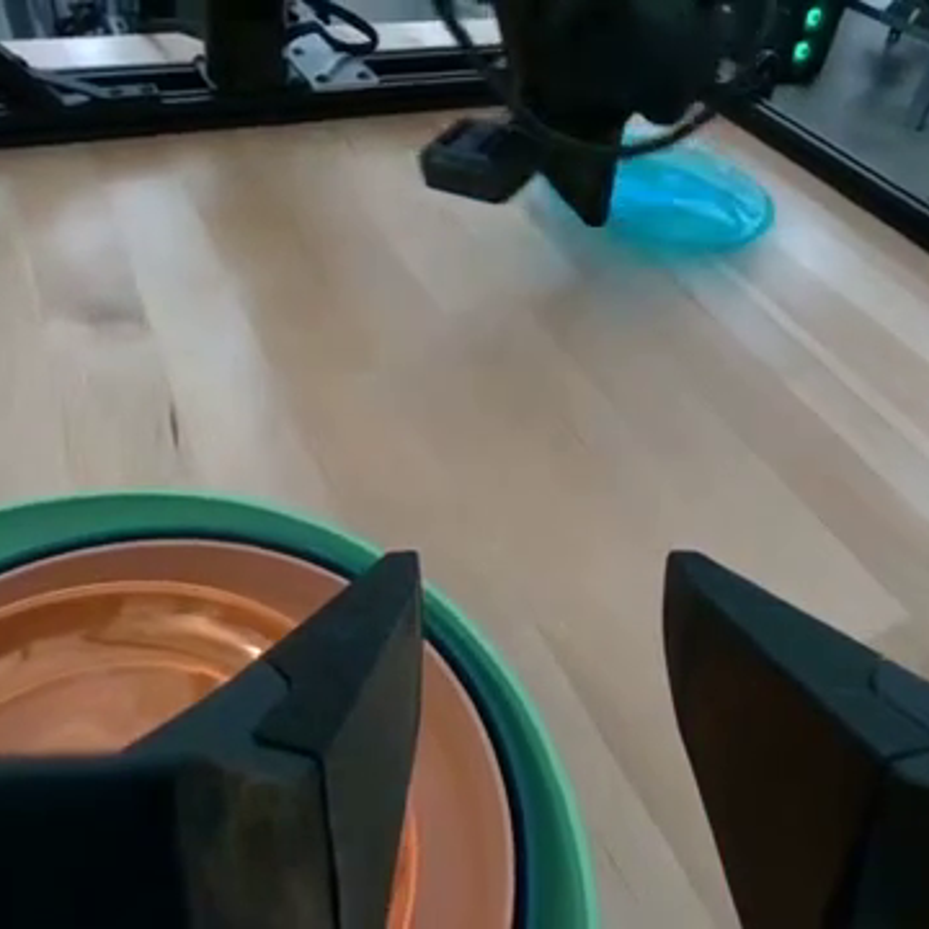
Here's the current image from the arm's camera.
Would you say the claw sits to the right of the brown plate located at (86, 643)? Yes or no?
Answer: Yes
Would moving the gripper ahead by 7 inches carry its fingertips past the brown plate located at (86, 643)? Yes or no?
Answer: Yes
